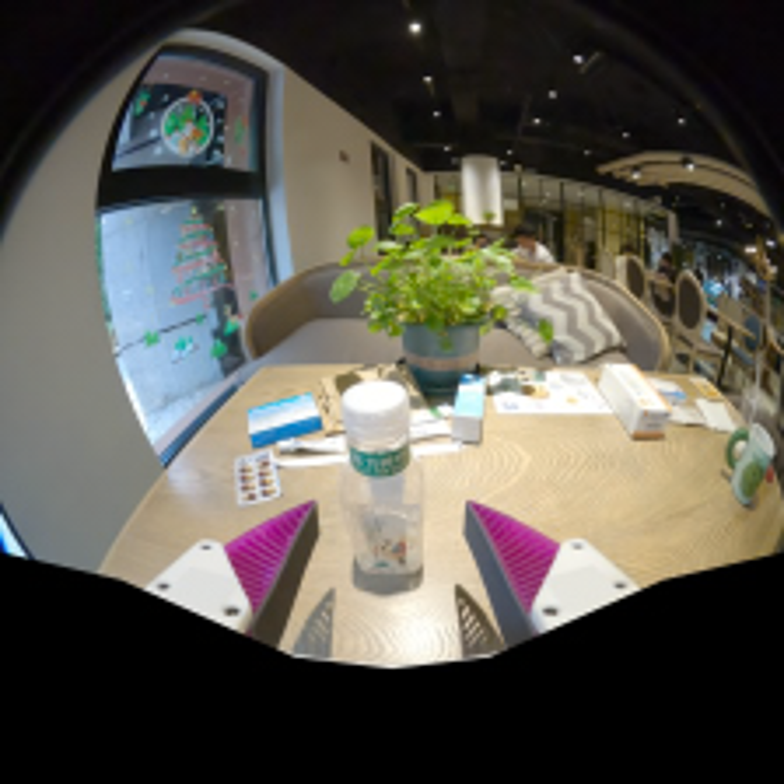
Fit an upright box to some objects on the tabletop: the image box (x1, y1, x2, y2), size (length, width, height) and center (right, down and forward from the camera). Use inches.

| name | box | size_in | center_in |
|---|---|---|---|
| clear plastic bottle | [340, 382, 424, 574] | [2.1, 1.7, 6.4] | [-0.2, 3.1, 8.0] |

